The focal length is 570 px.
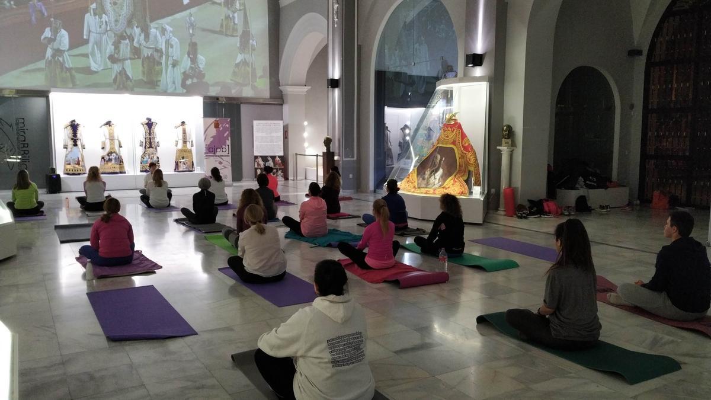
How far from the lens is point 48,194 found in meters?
16.0

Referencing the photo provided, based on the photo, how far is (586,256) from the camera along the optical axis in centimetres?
417

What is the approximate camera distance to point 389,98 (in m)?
15.5

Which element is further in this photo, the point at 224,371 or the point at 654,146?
the point at 654,146

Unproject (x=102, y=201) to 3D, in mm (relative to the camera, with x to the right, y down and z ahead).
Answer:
(-5398, 25, 12203)

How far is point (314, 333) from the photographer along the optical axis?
10.2ft

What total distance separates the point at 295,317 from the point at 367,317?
232 cm

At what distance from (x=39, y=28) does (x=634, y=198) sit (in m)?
16.9

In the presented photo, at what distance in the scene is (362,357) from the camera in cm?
324

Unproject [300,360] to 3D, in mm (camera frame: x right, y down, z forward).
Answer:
(-310, 896, 3209)

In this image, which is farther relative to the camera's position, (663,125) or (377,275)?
(663,125)

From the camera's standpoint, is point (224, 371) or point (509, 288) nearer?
point (224, 371)

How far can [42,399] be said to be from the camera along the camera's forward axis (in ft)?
12.1

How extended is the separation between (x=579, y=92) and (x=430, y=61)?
391 cm

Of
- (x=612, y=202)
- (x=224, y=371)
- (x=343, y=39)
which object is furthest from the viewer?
(x=343, y=39)

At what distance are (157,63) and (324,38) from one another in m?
5.54

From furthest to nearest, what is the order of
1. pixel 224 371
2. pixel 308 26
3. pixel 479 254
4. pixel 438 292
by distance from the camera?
pixel 308 26 → pixel 479 254 → pixel 438 292 → pixel 224 371

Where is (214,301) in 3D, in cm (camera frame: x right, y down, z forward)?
(-144, 104, 585)

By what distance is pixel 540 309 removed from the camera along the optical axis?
14.7 ft

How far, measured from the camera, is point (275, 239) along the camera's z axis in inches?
252

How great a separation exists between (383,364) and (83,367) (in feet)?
7.23

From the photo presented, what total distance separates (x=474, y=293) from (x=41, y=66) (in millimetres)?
15573

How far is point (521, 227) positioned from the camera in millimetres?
10484
